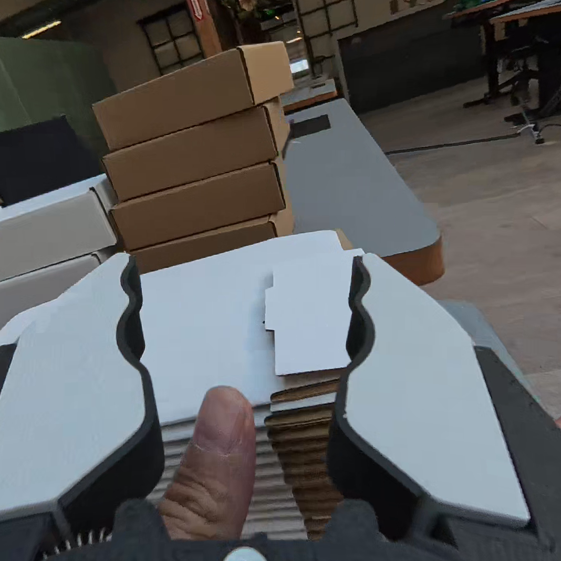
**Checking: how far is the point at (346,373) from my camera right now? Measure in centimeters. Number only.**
8.6

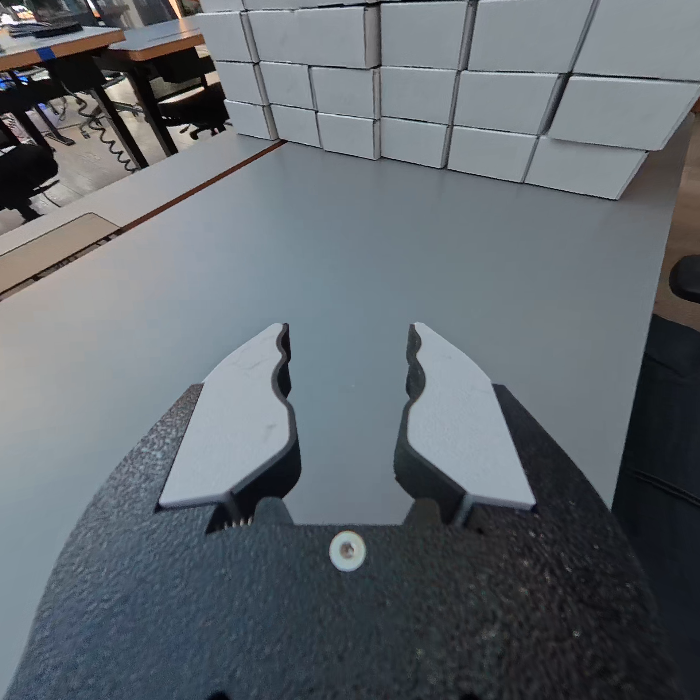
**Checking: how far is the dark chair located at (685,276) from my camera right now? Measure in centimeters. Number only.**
31.3

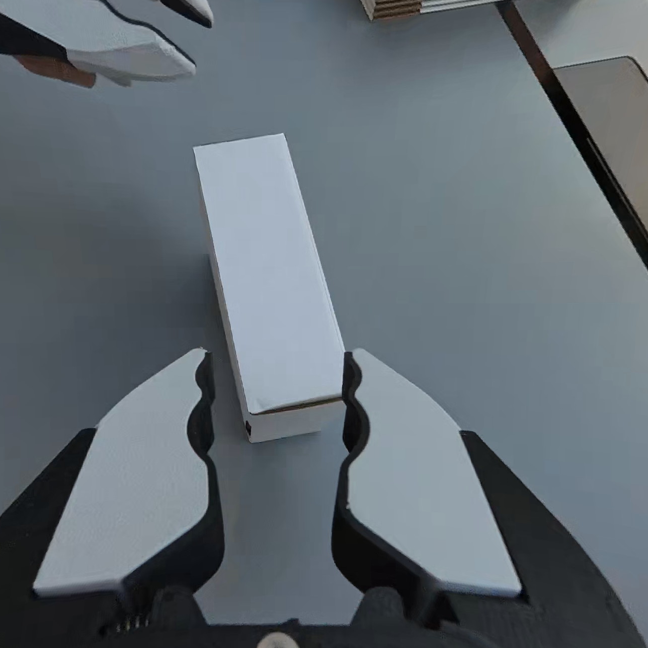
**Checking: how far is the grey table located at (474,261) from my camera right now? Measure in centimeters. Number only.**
36.3

